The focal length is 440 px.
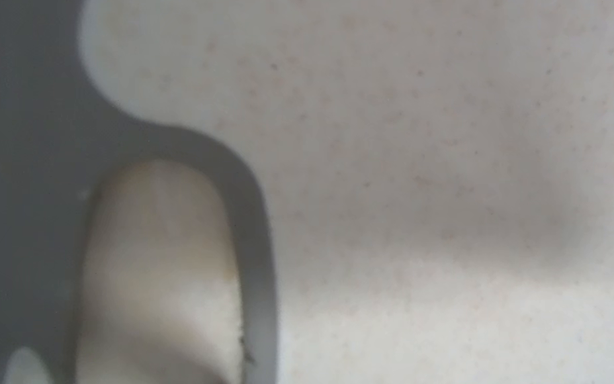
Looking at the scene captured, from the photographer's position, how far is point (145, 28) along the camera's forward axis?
0.07m

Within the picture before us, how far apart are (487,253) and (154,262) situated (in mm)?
63

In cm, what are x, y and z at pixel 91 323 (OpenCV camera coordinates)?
(-3.4, 2.0, 8.8)

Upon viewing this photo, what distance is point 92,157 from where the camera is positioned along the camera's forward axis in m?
0.07

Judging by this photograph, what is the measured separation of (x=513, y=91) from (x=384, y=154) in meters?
0.03

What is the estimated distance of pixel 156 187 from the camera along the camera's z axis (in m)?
0.08

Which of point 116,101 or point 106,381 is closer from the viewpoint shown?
point 116,101

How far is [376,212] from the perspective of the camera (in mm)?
84

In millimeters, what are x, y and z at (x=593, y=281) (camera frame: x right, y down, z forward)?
(71, 22, 99)

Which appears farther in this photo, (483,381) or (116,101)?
(483,381)

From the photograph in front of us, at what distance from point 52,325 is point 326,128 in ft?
0.17

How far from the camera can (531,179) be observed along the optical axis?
8.5cm

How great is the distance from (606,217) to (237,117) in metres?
0.08

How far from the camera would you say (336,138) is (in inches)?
3.05

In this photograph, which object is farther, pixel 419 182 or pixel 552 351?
pixel 552 351

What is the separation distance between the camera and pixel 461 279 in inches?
3.68

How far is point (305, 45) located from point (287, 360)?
0.194 feet

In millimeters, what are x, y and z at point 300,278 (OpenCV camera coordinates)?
(0, 15, 88)

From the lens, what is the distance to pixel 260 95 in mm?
73

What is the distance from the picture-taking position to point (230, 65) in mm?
71

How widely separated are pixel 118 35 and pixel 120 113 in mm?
10
